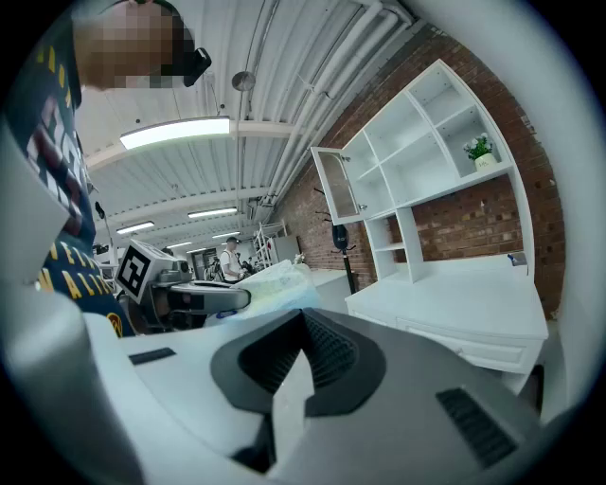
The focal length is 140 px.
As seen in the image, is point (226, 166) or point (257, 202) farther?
point (257, 202)

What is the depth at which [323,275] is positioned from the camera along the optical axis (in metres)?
1.940

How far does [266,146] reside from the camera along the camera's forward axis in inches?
83.08

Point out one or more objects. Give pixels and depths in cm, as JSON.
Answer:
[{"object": "tissue pack", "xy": [275, 283], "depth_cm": 17.4}]

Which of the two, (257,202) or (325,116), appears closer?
(325,116)

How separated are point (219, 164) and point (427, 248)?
10.240ft

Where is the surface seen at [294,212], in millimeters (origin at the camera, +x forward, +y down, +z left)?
(3063, -563, 204)

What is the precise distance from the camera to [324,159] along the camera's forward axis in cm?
105.0

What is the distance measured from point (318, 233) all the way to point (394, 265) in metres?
1.378

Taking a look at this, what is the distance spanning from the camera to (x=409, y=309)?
56.0 centimetres

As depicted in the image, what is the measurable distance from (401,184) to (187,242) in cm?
541.5

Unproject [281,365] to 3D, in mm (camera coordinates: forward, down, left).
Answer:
(72, 80, 14)

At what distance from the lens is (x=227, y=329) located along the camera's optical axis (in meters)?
0.064

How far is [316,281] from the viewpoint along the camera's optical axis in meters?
1.666

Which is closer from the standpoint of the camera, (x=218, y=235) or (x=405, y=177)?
(x=405, y=177)

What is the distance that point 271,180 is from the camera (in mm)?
3275

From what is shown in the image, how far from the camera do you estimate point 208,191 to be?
2.902 m

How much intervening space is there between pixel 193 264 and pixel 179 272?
5.289 m
